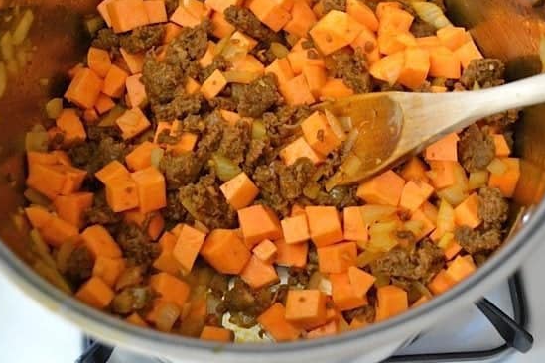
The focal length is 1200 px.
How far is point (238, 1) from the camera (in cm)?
60.0
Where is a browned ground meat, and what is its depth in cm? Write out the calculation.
Pixel: (411, 262)
Edge pixels: (371, 267), (444, 258)
Size in pixels = sqrt((444 - 371)**2 + (267 - 258)**2) = 74 px
Physical size ~ 3.3 cm
Depth = focal length * physical size / size in pixels = 1200 * 3.3 / 74 = 53.5 cm
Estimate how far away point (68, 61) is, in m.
0.593
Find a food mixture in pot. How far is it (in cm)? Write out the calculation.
Pixel: (259, 150)
Edge pixels: (25, 193), (513, 114)
Size in pixels = sqrt((513 - 25)**2 + (193 - 114)**2) = 494 px
Physical size ~ 23.4 cm
Depth = focal length * physical size / size in pixels = 1200 * 23.4 / 494 = 56.8 cm
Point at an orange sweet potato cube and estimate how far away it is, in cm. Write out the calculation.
Pixel: (225, 251)
Edge pixels: (207, 236), (244, 266)
Size in pixels = sqrt((244 - 207)**2 + (266 - 236)**2) = 48 px
Physical size ~ 2.2 cm
Depth = focal length * physical size / size in pixels = 1200 * 2.2 / 48 = 55.0 cm
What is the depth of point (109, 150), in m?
0.572
